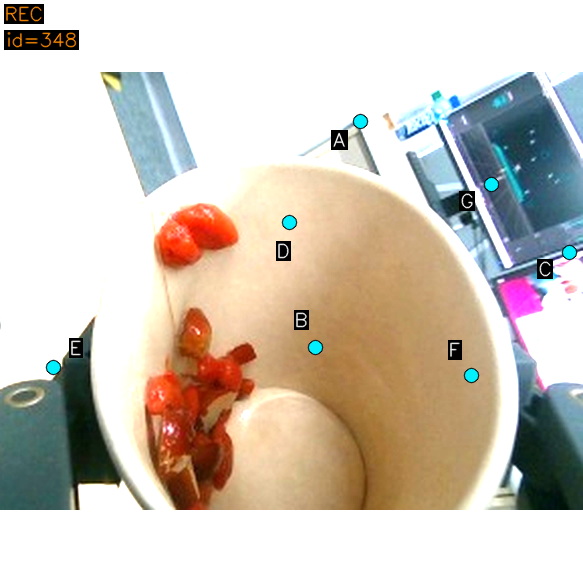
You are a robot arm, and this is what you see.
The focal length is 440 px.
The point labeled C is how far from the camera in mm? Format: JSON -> {"result_mm": 1667}
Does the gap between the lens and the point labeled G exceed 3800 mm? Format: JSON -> {"result": false}
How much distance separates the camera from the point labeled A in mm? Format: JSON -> {"result_mm": 1408}
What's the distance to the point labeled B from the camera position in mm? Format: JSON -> {"result_mm": 146}
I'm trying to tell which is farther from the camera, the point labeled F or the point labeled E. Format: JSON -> {"result": "point labeled E"}
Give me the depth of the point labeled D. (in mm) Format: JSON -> {"result_mm": 114}
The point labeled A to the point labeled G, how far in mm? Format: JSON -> {"result_mm": 628}
